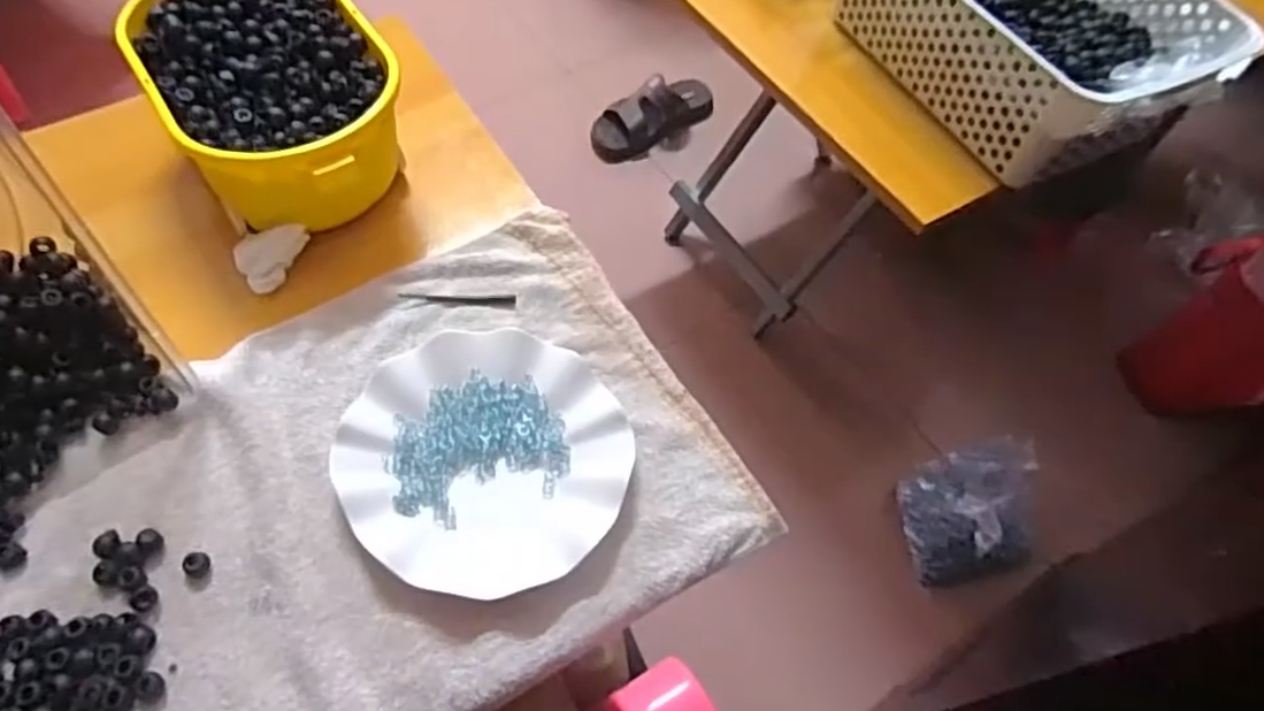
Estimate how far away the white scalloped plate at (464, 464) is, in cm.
50.7
